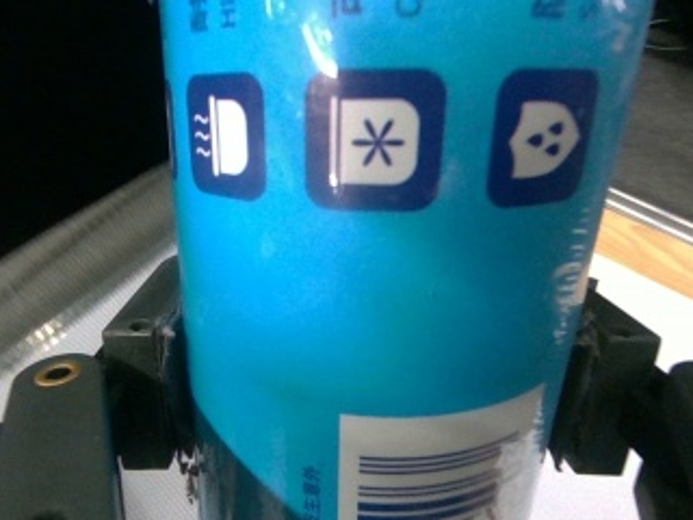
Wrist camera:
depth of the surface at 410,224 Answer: 2.0 inches or so.
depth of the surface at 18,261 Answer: 18.8 inches or so.
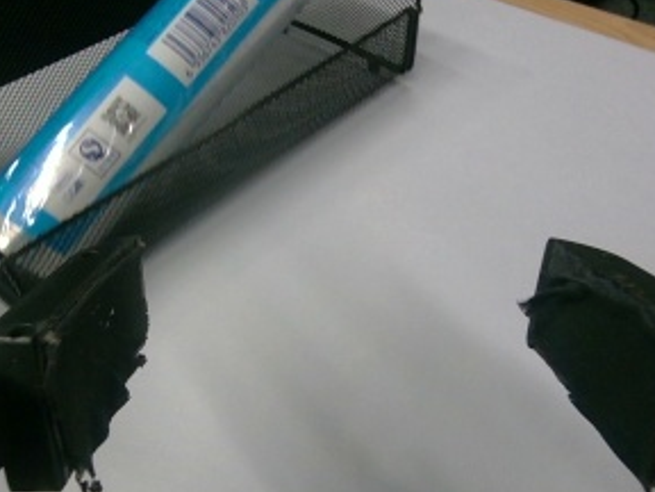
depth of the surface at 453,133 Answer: 13.2 inches or so.
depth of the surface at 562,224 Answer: 11.1 inches or so.
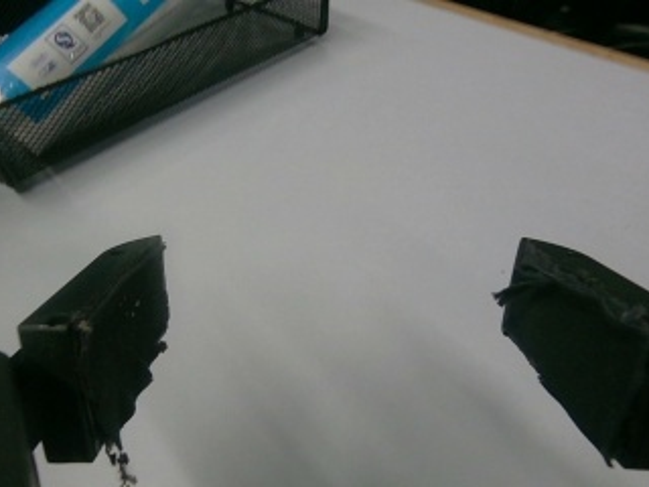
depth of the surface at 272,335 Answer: 8.3 inches or so.
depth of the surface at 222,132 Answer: 12.8 inches or so.
